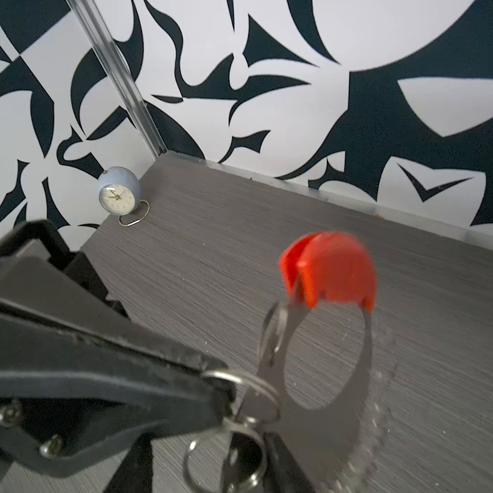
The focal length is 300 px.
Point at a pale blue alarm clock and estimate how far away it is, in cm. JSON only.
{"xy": [121, 200], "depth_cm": 61.5}
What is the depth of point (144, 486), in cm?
7.7
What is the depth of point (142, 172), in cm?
80.4
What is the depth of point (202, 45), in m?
0.485
